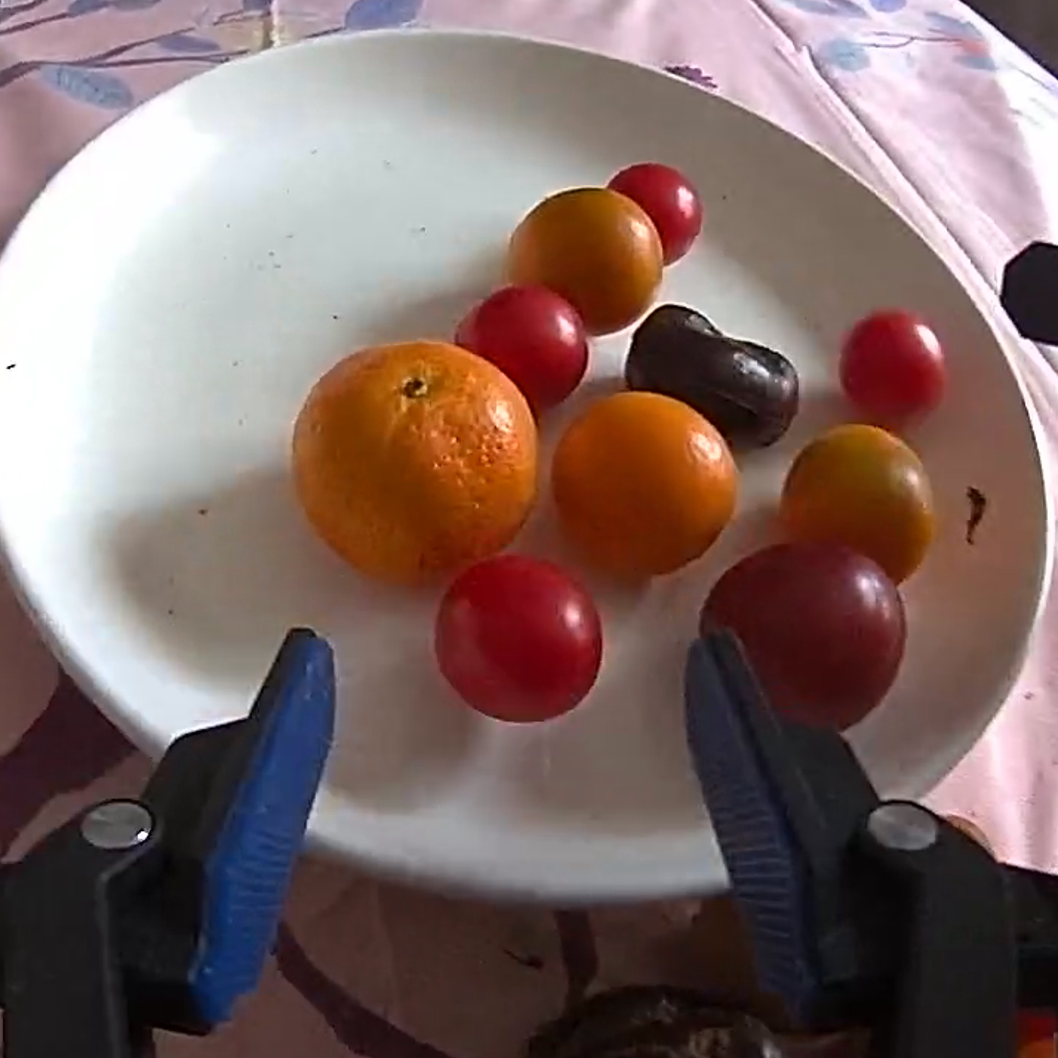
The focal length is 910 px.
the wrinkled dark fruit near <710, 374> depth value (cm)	20
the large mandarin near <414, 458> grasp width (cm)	5
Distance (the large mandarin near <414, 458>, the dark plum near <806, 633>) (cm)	8
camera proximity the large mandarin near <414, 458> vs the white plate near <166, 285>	large mandarin
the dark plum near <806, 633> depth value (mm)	153
